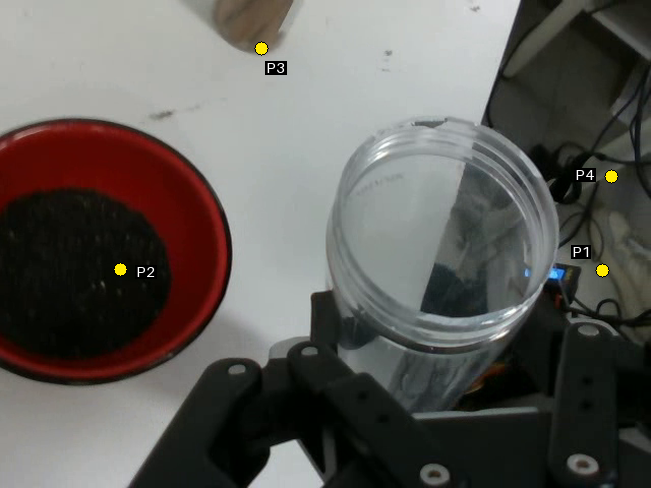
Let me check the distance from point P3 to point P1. 104.1 centimetres.
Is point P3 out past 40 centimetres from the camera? Yes.
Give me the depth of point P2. 37.6 centimetres.
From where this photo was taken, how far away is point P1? 129.6 centimetres.
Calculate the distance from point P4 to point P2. 130.3 centimetres.
